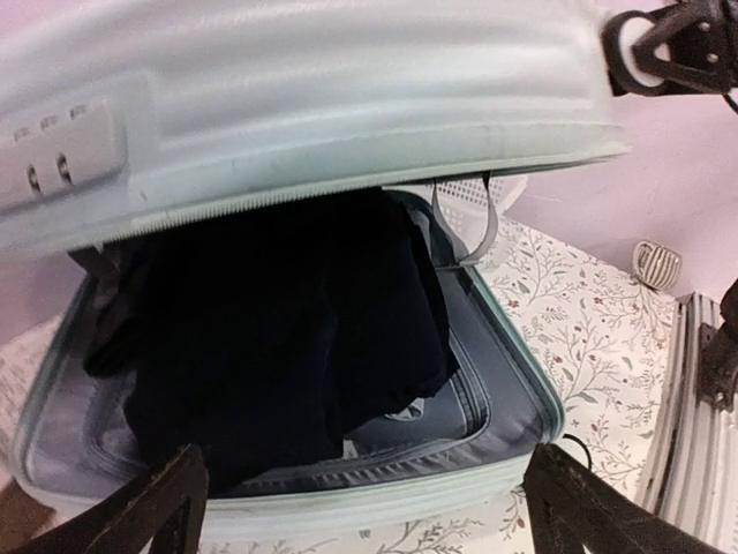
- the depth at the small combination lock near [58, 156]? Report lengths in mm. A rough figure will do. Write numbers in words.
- one hundred twenty-seven millimetres
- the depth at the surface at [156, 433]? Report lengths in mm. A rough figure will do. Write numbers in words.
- two hundred nine millimetres
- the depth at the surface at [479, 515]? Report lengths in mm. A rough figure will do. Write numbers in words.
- two hundred ninety-nine millimetres
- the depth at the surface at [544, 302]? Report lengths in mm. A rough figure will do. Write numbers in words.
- five hundred fifty-seven millimetres
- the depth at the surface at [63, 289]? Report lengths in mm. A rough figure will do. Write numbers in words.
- four hundred fifty-four millimetres
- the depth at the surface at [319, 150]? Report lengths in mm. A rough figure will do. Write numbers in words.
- one hundred fifty-one millimetres
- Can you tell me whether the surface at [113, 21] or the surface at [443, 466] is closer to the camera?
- the surface at [113, 21]
